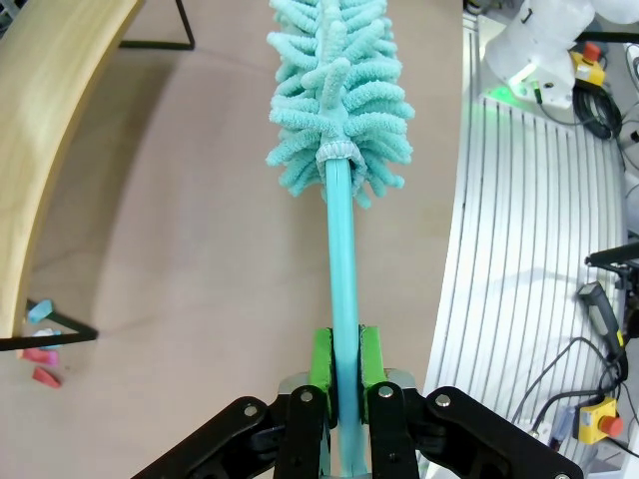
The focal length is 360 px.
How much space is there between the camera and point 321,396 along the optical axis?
0.347 feet

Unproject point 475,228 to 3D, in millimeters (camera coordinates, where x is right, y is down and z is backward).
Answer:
(257, -31, -580)

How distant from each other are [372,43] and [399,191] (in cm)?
30.1

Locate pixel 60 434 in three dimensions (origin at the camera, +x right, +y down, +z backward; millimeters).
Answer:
(-351, 251, -342)

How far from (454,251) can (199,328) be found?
0.409 metres

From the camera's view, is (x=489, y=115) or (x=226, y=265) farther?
(x=489, y=115)

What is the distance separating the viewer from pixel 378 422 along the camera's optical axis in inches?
3.62

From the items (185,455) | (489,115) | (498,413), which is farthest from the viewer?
(489,115)

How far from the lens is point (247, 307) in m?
0.392

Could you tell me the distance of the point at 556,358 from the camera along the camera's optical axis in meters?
0.547

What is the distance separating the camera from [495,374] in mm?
540

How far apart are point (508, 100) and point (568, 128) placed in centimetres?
17.0

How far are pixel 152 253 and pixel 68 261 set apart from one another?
125 millimetres

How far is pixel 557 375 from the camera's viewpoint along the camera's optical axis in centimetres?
54.6

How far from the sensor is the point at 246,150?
0.421 m

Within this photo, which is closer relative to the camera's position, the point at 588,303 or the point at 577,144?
the point at 588,303

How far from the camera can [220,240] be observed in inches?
15.81

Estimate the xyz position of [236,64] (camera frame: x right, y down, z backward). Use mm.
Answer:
(-119, -246, -439)

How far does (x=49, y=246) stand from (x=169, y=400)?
0.255m

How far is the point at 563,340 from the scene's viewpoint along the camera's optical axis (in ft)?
1.833

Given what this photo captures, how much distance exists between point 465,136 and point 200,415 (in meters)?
0.609

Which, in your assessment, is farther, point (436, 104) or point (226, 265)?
point (436, 104)

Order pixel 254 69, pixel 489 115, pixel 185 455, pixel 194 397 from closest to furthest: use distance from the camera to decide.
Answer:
pixel 185 455 → pixel 194 397 → pixel 254 69 → pixel 489 115
